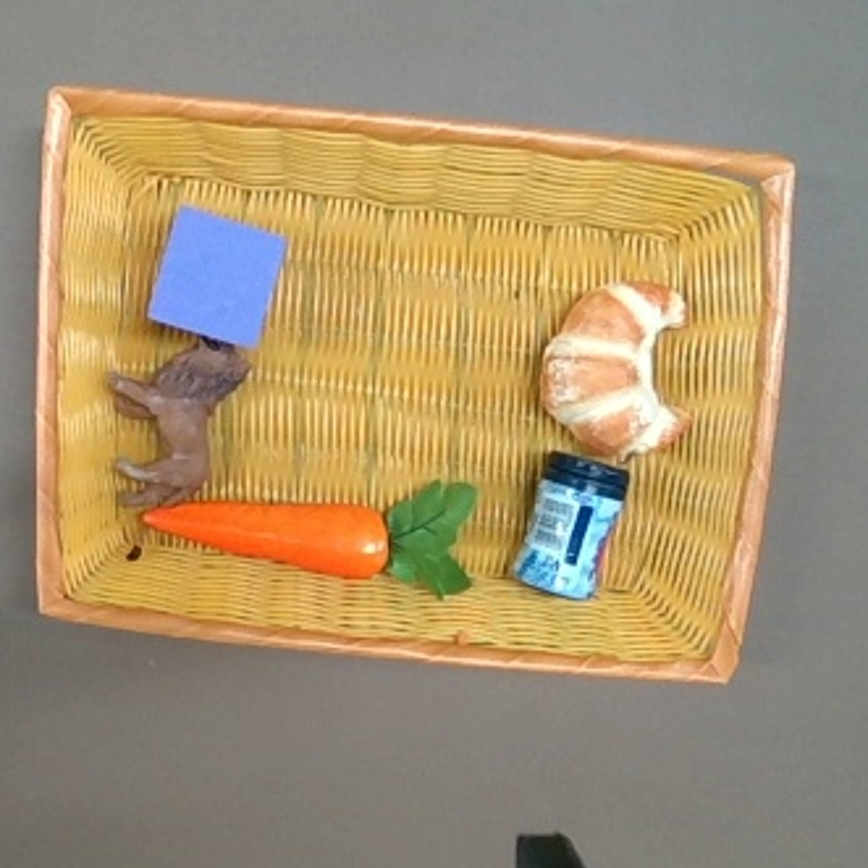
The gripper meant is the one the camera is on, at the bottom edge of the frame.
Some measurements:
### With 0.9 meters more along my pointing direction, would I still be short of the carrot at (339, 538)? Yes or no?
no

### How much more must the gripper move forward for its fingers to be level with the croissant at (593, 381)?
40.3 centimeters

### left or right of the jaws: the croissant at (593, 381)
right

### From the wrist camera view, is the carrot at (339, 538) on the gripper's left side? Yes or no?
no

